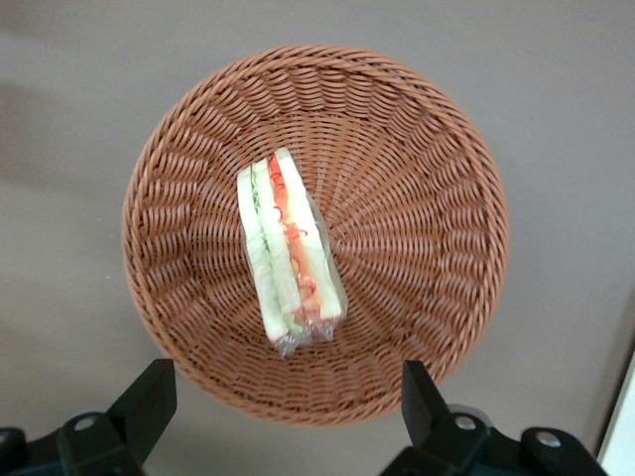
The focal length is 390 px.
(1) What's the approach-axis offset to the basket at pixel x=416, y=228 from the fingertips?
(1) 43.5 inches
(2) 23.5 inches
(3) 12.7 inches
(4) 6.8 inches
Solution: 4
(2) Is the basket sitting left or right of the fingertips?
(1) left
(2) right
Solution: 2
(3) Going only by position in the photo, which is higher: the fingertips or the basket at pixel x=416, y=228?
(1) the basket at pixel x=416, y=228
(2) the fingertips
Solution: 1
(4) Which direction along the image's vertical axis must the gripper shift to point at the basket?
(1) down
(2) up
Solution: 2
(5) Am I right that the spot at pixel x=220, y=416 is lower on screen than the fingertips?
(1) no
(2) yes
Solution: 2
